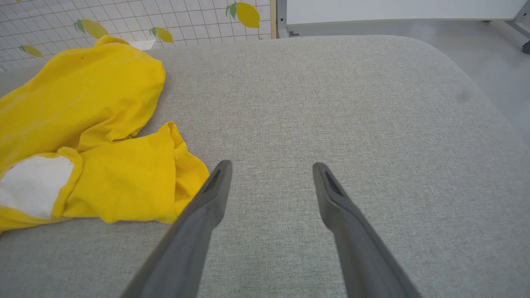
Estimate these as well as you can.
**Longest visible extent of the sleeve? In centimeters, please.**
Around 11.7cm.

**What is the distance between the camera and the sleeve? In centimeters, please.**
Around 16.6cm.

